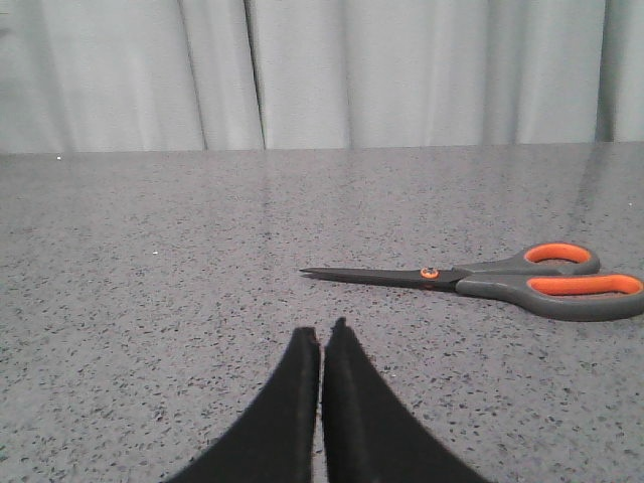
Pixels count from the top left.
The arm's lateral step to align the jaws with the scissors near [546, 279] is 13.3 centimeters to the right.
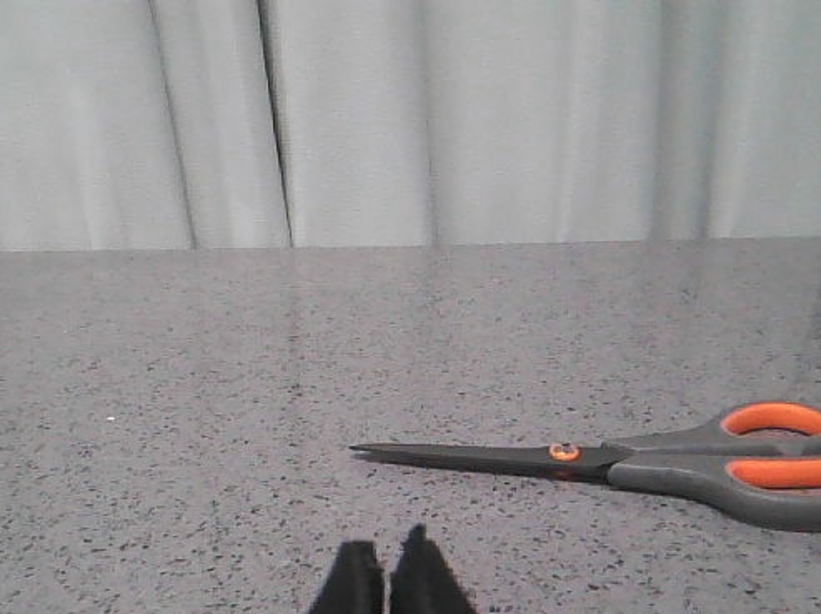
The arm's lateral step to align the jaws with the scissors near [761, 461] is 13.5 centimeters to the right.
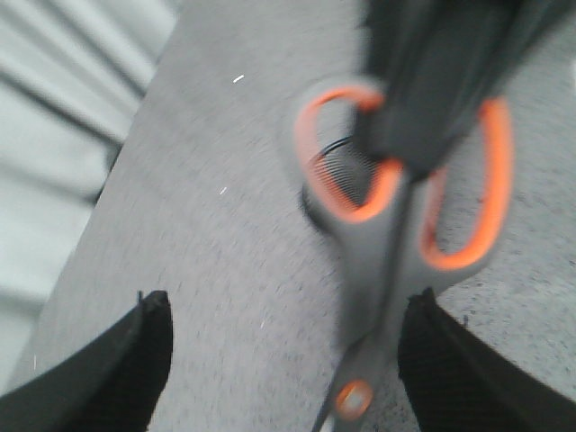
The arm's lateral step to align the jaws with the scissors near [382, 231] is 3.3 centimeters to the right.
